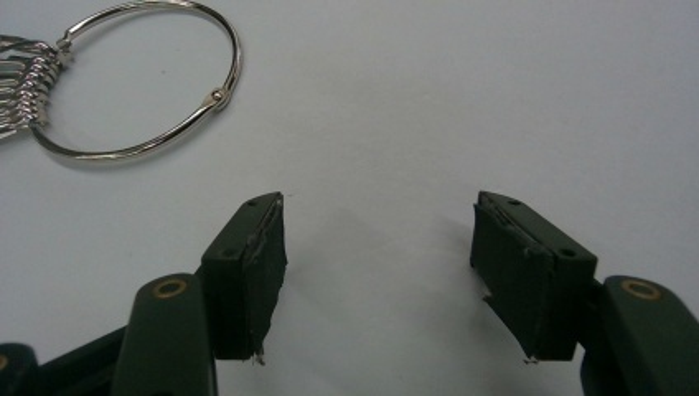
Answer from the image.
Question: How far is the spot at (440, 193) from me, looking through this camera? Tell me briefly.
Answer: Roughly 120 mm.

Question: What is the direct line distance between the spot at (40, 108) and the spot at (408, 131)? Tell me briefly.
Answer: Somewhere around 146 mm.

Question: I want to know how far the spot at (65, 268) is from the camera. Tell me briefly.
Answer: Close to 117 mm.

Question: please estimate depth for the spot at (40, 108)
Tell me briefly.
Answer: Approximately 142 mm.

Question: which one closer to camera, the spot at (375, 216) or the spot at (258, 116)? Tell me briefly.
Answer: The spot at (375, 216) is the nearer one.

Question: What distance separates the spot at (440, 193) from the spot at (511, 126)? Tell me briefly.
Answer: Somewhere around 39 mm.

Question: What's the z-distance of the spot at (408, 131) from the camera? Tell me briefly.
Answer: Somewhere near 131 mm.

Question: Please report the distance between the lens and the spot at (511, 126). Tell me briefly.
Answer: Close to 130 mm.

